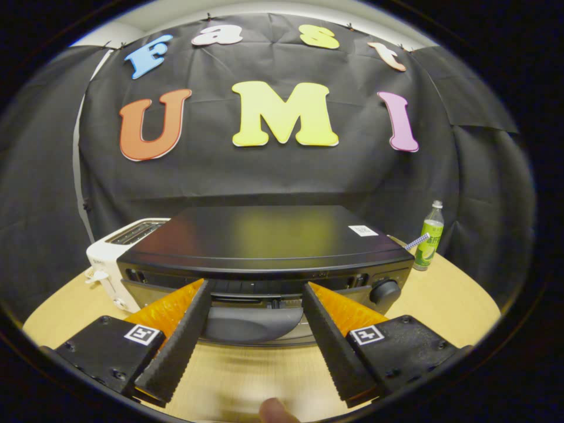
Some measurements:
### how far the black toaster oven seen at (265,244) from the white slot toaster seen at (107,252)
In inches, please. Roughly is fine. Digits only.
10

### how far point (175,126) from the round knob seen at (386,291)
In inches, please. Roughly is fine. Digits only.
28

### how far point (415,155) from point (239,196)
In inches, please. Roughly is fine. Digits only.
28

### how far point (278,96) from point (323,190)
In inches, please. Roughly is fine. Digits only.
16

